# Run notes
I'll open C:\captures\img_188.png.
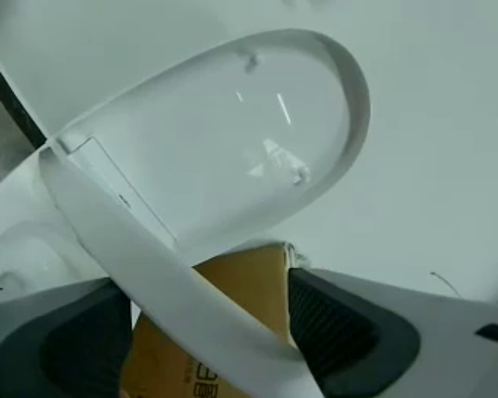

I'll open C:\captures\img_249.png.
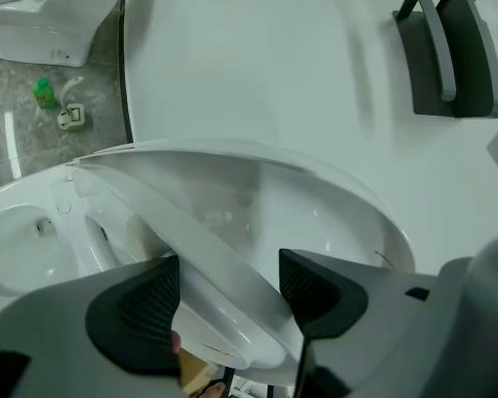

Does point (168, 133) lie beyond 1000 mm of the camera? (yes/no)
no

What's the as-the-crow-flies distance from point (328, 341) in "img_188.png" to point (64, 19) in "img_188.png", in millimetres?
Looks like 743 mm.

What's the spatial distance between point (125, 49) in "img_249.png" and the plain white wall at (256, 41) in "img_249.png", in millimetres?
It's about 719 mm.

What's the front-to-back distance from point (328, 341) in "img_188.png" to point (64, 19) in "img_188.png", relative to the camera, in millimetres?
It's 292 mm farther away.

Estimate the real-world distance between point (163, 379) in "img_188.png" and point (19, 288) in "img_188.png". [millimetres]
Roughly 486 mm in a straight line.

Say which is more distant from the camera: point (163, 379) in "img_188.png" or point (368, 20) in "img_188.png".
Point (163, 379) in "img_188.png" is more distant.

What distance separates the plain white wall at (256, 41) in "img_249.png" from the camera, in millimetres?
Depth: 213 mm.

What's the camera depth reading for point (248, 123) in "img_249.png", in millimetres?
It's 291 mm away.

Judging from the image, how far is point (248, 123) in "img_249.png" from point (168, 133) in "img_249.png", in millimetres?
approx 286 mm

